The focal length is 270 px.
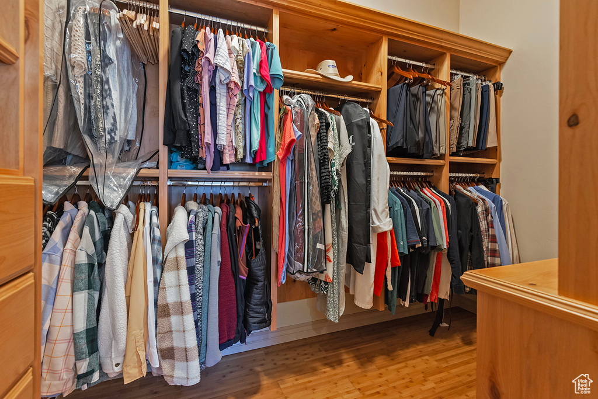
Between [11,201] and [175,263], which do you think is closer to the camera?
[11,201]

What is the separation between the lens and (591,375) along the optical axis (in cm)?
45

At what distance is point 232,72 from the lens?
54.6 inches

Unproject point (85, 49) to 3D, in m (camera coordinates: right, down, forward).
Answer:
(-0.93, -0.65, 1.16)

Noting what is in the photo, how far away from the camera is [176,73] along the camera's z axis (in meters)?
1.34

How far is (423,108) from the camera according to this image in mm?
1971

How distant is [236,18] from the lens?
172 cm

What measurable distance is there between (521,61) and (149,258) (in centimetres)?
307

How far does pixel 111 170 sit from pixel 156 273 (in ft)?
1.76

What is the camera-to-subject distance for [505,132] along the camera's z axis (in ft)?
7.66

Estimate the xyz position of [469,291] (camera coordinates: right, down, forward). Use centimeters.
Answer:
(134, 72, 209)

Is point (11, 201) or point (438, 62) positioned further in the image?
point (438, 62)

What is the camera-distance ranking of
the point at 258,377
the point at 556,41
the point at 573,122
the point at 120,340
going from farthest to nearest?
the point at 556,41 → the point at 258,377 → the point at 120,340 → the point at 573,122

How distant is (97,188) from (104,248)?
0.29 meters

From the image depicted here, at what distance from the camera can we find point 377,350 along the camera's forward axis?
196cm

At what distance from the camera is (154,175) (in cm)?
137

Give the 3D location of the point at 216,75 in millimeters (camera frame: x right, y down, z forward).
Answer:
(-433, -648, 1396)

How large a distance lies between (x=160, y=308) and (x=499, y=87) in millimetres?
3008

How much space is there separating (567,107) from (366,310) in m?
2.15

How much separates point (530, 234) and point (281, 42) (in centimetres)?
249

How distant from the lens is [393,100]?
6.44 ft

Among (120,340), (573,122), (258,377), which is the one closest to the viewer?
(573,122)

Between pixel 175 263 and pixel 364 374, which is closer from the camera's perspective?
pixel 175 263
